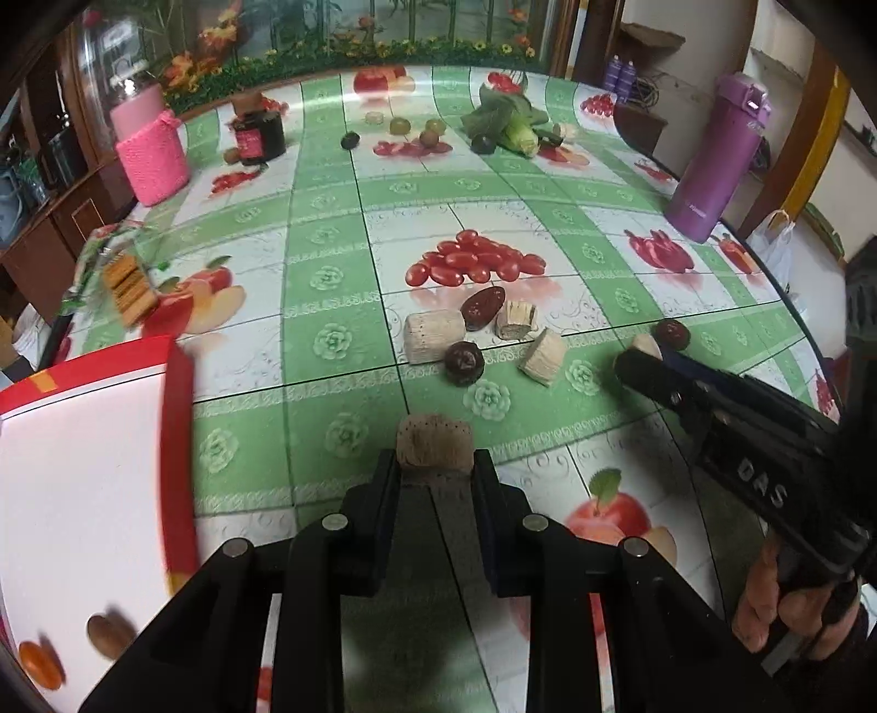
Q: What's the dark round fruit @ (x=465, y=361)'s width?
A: About 18 millimeters
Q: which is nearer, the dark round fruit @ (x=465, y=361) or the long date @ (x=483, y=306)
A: The dark round fruit
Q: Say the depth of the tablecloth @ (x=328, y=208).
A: About 237 millimeters
